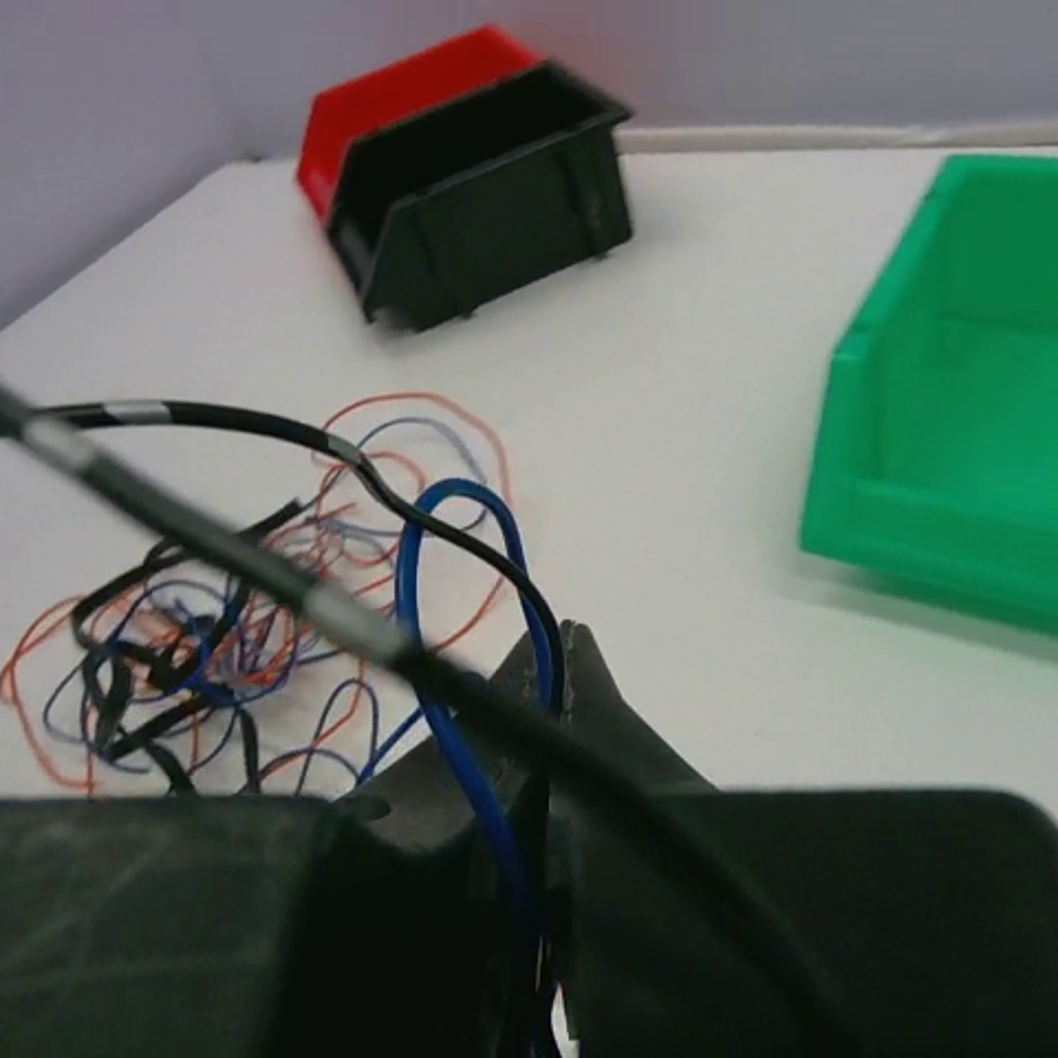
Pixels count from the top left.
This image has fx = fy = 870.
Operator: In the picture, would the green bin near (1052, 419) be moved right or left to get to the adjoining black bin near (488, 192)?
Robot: Left
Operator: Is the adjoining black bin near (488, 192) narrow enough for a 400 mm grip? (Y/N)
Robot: Y
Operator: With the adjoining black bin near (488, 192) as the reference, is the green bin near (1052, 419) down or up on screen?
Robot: Down
